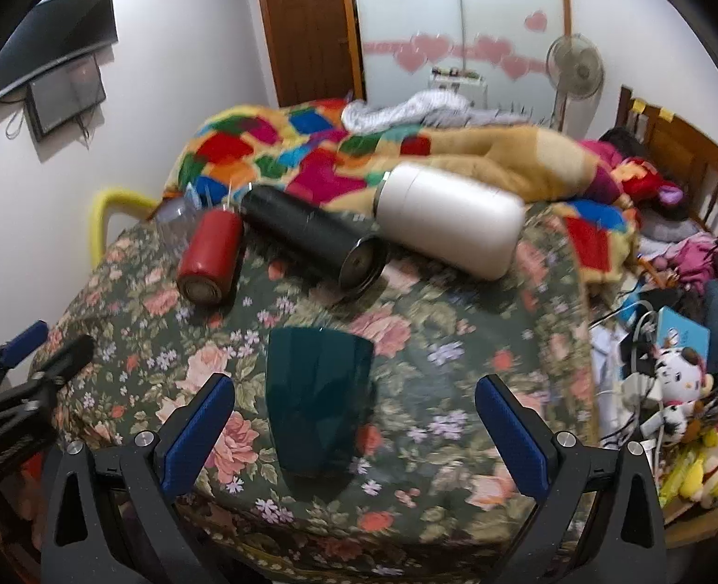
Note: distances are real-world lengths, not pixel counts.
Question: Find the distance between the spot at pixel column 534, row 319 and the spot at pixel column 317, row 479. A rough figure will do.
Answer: 23 centimeters.

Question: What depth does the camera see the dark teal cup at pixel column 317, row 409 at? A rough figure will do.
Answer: 15 centimeters.

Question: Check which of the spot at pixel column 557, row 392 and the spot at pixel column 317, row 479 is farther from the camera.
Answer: The spot at pixel column 557, row 392.

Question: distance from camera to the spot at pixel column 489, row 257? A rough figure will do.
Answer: 23 centimeters.

